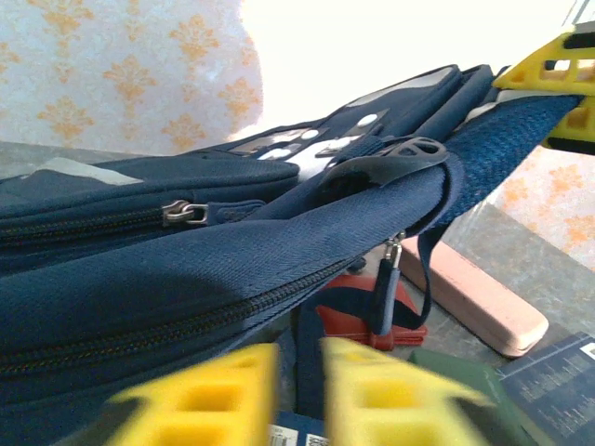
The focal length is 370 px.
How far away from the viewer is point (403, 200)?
0.119 metres

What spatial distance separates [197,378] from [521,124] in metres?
0.146

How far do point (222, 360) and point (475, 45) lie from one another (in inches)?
27.66

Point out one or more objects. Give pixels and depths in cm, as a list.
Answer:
- pale pink oblong pencil case (479, 300): 35.6 cm
- small red square (358, 321): 31.5 cm

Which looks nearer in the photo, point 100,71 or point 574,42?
point 574,42

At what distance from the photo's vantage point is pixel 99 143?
1.582 ft

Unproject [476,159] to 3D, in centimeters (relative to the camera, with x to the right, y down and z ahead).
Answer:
(6.6, -2.3, 13.1)

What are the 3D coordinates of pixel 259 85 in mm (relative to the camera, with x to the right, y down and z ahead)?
(-47, -198, 519)

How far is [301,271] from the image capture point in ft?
0.368

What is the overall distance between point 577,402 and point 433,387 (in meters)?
0.337

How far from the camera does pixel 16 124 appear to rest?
1.434 ft

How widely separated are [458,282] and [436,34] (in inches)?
16.34

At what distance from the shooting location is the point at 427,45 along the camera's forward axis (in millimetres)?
580

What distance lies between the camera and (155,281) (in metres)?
0.105

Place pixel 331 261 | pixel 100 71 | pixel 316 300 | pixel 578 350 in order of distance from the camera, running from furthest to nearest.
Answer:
pixel 100 71 → pixel 578 350 → pixel 316 300 → pixel 331 261

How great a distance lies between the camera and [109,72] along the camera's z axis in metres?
0.444

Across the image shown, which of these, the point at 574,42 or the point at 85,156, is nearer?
the point at 574,42

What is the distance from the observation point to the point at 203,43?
0.463 m
